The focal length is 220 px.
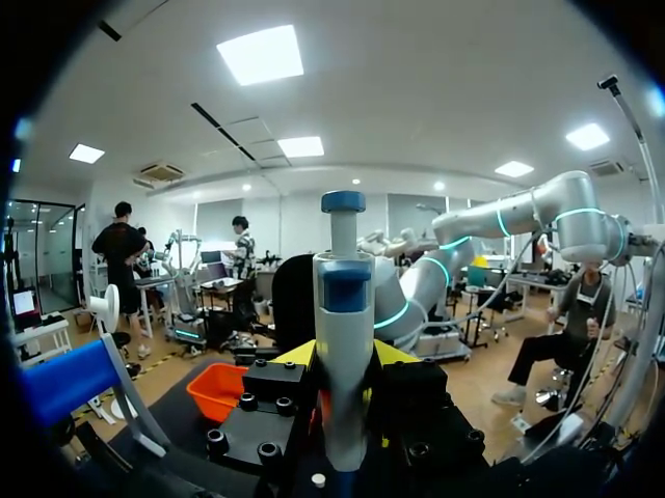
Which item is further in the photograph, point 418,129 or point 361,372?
point 418,129

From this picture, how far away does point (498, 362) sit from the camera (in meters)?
1.682

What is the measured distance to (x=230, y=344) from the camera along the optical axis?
2220 millimetres

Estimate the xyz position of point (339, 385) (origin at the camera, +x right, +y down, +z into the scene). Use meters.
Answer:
(-0.002, 0.055, 0.086)

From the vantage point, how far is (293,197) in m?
5.152

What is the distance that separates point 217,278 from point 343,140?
2459mm

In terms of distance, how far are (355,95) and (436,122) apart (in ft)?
3.435

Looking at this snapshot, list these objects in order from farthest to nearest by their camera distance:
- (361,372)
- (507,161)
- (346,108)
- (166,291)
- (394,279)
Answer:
(166,291)
(507,161)
(346,108)
(394,279)
(361,372)

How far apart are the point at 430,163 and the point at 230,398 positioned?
13.140 ft

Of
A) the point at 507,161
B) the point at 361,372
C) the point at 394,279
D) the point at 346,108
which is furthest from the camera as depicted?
the point at 507,161

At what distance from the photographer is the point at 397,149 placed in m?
2.974

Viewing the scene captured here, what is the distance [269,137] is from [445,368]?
133.25 inches

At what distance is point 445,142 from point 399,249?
2.070m

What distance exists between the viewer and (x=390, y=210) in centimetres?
525.0

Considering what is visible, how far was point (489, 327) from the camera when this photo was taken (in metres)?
2.547

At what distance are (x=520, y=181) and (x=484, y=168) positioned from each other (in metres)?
1.251

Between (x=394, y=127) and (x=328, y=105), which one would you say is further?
(x=394, y=127)

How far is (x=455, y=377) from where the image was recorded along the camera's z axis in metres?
1.609

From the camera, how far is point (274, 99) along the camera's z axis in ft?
5.476

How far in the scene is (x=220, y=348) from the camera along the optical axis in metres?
2.135

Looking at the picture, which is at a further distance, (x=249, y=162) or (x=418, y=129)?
(x=249, y=162)

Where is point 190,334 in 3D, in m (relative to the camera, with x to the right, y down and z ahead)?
(-1.809, 0.894, 2.061)

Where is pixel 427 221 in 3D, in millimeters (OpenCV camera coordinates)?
(2134, -960, 5221)
